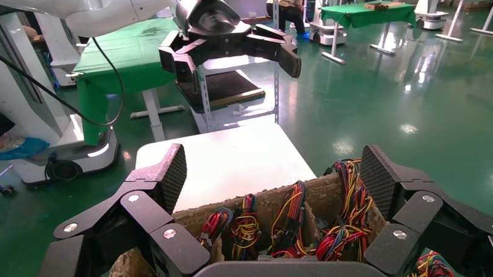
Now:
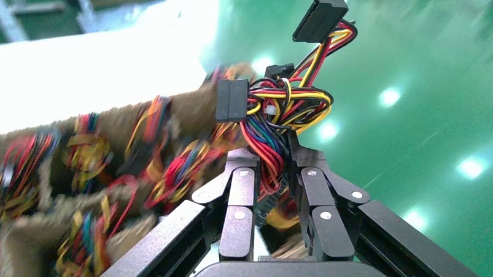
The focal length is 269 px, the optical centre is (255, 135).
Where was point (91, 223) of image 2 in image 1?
out of view
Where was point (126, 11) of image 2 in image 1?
[232, 108]
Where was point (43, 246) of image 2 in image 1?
out of view
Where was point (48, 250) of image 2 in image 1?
out of view
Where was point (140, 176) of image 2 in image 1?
[291, 249]
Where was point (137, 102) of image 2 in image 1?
[280, 187]
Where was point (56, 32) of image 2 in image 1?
[177, 126]
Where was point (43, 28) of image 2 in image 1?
[168, 123]
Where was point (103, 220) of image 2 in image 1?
out of view
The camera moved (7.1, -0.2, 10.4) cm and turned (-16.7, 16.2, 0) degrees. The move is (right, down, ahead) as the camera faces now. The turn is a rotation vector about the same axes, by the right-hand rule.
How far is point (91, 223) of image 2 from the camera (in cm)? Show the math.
In image 1: out of view, so can't triangulate
Depth by eye ≈ 29.1 cm
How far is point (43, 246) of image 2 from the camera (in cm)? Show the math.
In image 1: out of view, so can't triangulate
Depth by eye ≈ 30.7 cm
